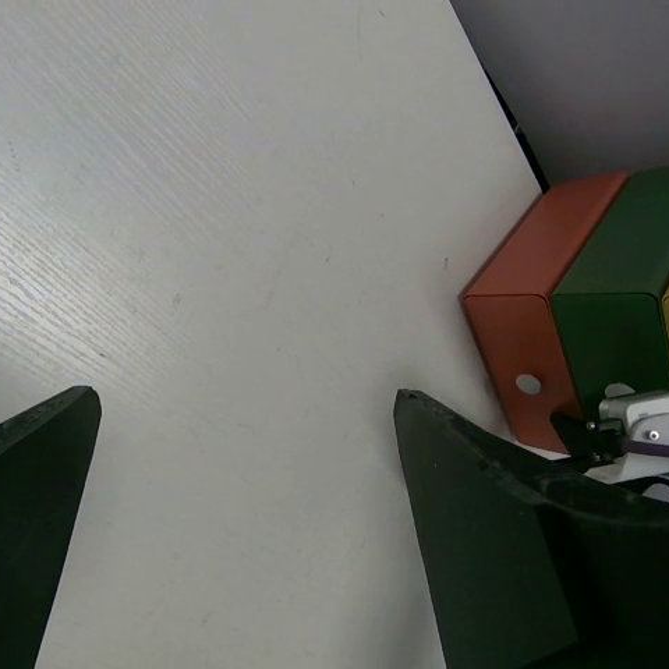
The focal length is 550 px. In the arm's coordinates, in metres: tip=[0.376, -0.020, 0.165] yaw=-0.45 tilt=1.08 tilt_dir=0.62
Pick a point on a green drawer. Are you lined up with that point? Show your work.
Green drawer: pixel (606, 298)
Where the gripper would land if it went straight down: (49, 374)
Error right in the picture: about 0.338 m
Error up in the picture: about 0.045 m
Picture right, in the arm's axes = (cos(yaw), sin(yaw)) = (cos(-0.45), sin(-0.45)) = (0.900, -0.435)
Picture up, in the arm's axes = (-sin(yaw), cos(yaw)) = (0.435, 0.900)
Move = error right * picture right + error up * picture up = 0.338 * (0.900, -0.435) + 0.045 * (0.435, 0.900) = (0.324, -0.107) m
New position = tip + move = (0.376, -0.020) + (0.324, -0.107) = (0.700, -0.127) m
Length of the move = sqrt(0.324^2 + (-0.107)^2) = 0.341 m
Lined up (within 0.02 m)? 0.341 >= 0.02, so no
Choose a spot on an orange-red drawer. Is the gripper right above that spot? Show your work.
Orange-red drawer: pixel (508, 298)
Where the gripper would land if it went straight down: (49, 374)
Error right in the picture: about 0.337 m
Error up in the picture: about 0.049 m
Picture right, in the arm's axes = (cos(yaw), sin(yaw)) = (cos(-0.45), sin(-0.45)) = (0.900, -0.435)
Picture up, in the arm's axes = (-sin(yaw), cos(yaw)) = (0.435, 0.900)
Move = error right * picture right + error up * picture up = 0.337 * (0.900, -0.435) + 0.049 * (0.435, 0.900) = (0.325, -0.102) m
New position = tip + move = (0.376, -0.020) + (0.325, -0.102) = (0.701, -0.122) m
Length of the move = sqrt(0.325^2 + (-0.102)^2) = 0.341 m
Lined up (within 0.02 m)? 0.341 >= 0.02, so no
